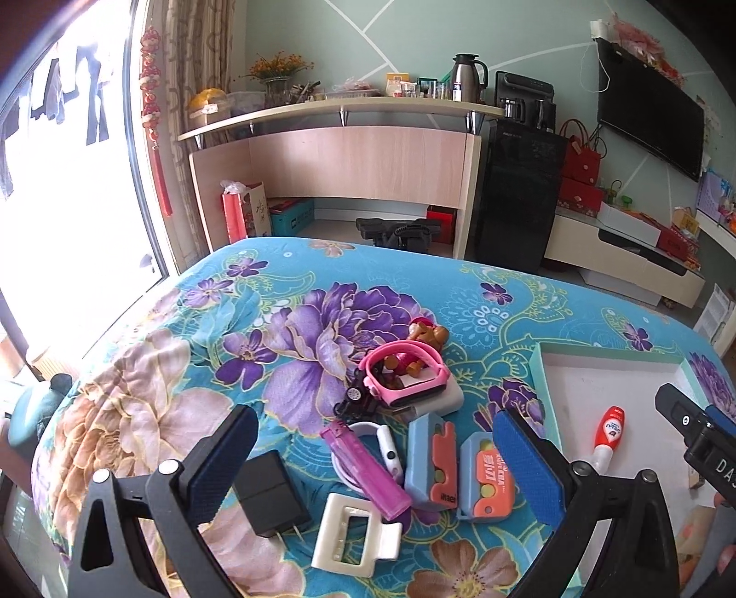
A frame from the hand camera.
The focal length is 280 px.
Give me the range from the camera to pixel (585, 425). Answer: Around 20.1 centimetres.
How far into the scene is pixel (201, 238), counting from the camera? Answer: Looks like 126.4 centimetres.
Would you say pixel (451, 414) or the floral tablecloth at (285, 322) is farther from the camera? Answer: It would be the floral tablecloth at (285, 322).
